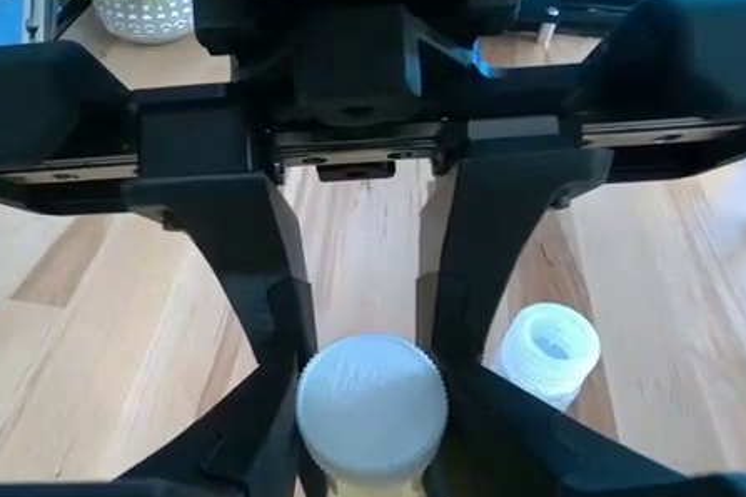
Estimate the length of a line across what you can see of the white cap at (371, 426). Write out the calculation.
Actual size ≈ 2.5 cm
Edge pixels: (371, 334), (371, 484)
Apparent size = 484 - 334 = 150 px
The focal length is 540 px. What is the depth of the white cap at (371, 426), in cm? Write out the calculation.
Depth = focal length × actual size / apparent size = 540 × 2.5 / 150 = 9.0 cm
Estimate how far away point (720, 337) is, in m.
0.272
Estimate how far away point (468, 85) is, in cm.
10.5
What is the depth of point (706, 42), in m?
0.078
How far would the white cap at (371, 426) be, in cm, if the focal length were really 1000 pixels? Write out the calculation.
Depth = focal length × actual size / apparent size = 1000 × 2.5 / 150 = 16.7 cm
